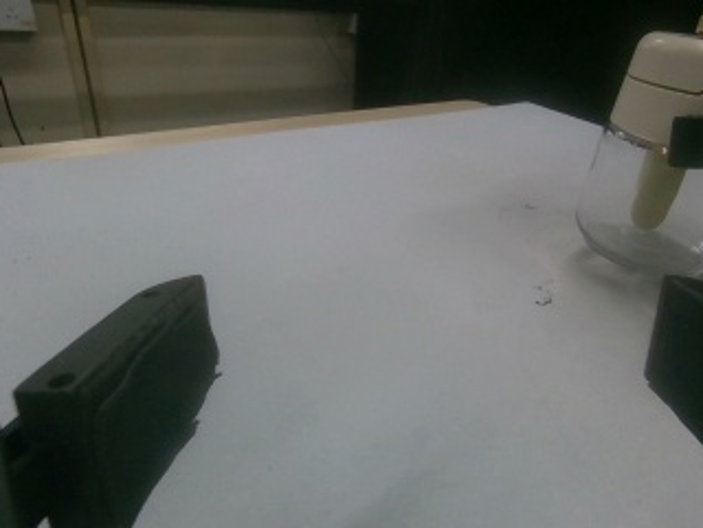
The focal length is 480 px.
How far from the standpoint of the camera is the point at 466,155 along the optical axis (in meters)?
0.450

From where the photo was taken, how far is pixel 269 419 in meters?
0.180

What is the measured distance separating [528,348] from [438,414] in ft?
0.217

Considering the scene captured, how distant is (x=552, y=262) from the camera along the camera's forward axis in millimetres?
296

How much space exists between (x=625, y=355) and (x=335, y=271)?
6.10 inches

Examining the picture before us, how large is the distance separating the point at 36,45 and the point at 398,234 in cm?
134.2

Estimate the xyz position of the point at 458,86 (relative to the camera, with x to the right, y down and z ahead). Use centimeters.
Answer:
(25.4, -42.0, 111.8)

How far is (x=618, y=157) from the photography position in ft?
0.807

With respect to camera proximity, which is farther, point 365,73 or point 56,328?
point 365,73

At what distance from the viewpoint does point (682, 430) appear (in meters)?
0.189

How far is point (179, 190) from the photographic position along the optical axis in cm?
33.1

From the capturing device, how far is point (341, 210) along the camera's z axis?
0.330m

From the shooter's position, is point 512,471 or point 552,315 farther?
point 552,315

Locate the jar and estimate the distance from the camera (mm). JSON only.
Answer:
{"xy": [657, 194], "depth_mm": 234}

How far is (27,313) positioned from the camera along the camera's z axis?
0.217 meters

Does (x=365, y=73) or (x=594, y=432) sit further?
(x=365, y=73)

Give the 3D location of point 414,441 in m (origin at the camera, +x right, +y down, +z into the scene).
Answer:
(0.024, 0.066, 0.177)

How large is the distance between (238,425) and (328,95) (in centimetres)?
181.8
